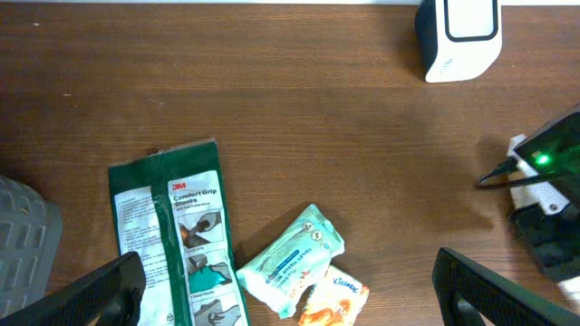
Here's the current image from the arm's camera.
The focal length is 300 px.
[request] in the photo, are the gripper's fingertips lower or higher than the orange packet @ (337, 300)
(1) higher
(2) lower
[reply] (1) higher
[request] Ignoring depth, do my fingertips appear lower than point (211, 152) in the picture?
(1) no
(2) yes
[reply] (2) yes
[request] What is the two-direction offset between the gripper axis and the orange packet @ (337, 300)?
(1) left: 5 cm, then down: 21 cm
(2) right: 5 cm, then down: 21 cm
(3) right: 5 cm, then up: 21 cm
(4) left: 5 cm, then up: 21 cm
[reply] (2) right: 5 cm, then down: 21 cm
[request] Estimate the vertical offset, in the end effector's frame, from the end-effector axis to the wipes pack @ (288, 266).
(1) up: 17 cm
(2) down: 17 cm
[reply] (2) down: 17 cm
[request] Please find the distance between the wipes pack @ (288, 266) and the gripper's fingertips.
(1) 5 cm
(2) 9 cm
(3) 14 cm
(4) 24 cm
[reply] (4) 24 cm
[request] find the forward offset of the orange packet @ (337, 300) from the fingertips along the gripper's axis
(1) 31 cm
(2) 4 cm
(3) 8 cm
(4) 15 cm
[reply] (4) 15 cm
